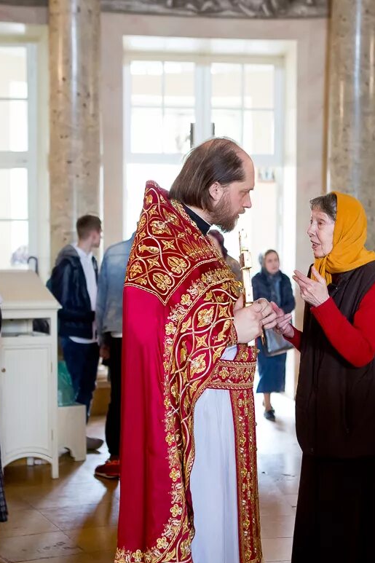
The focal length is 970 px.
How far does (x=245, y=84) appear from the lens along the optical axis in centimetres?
1223

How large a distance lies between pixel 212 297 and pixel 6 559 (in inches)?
104

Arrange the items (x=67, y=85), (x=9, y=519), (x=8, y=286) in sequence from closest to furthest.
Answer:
1. (x=9, y=519)
2. (x=8, y=286)
3. (x=67, y=85)

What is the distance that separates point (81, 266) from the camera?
7.87 meters

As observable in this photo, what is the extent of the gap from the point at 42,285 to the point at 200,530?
4321 mm

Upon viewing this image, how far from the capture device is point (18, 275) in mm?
7488

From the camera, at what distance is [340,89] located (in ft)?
35.5

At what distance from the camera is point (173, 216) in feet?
10.5

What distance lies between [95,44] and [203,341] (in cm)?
799

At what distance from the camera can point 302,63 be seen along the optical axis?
11255 millimetres

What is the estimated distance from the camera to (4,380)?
6712 millimetres

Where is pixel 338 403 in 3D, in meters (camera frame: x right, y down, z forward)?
(0.55, 0.44, 3.50)

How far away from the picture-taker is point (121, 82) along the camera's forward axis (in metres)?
11.2

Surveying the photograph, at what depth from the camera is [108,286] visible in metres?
6.94

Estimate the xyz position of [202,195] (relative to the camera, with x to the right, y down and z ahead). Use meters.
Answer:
(0.05, -0.28, 3.24)

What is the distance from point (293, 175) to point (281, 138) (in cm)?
83

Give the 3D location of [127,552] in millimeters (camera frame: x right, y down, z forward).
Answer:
(-196, 884, 3137)

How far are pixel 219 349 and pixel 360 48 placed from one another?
8361 millimetres

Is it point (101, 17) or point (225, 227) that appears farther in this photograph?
point (101, 17)

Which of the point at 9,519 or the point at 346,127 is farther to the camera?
the point at 346,127

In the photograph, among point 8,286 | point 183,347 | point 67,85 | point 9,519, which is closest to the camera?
point 183,347

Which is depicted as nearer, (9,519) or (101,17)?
(9,519)

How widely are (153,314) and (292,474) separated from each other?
14.4 feet
